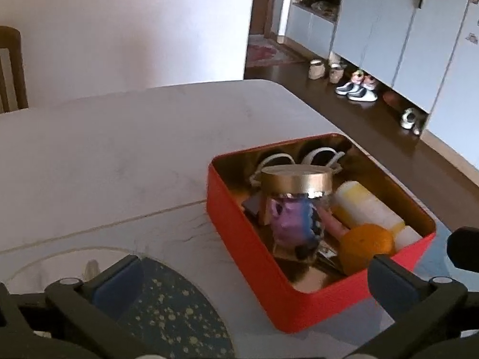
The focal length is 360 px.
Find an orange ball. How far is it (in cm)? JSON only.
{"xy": [365, 241], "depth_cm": 29.9}
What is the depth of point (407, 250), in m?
0.303
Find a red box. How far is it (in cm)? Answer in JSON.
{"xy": [293, 310], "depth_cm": 26.4}
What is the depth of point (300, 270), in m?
0.339
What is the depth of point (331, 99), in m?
2.357
